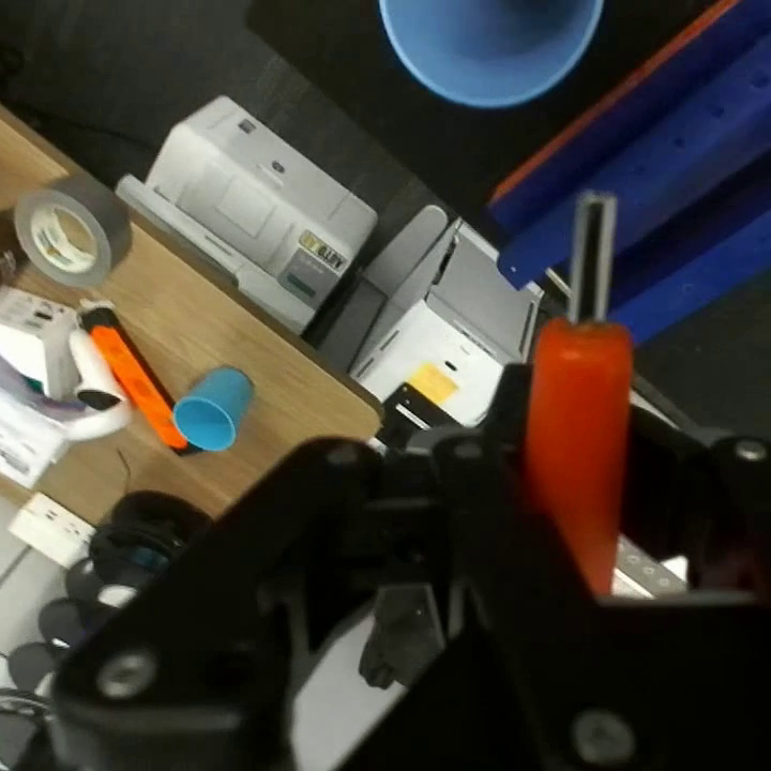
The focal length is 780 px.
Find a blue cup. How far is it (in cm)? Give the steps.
Position in the image: (209, 410)
Edge pixels: (195, 445), (228, 367)
Size in the image = √((228 − 195)² + (445 − 367)²) = 85 px
True size ≈ 11.0 cm
Depth = focal length × true size / size in the image = 780 × 11.0 / 85 = 100.9 cm
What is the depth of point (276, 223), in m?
1.56
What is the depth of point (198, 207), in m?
1.58
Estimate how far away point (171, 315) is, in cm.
102.2
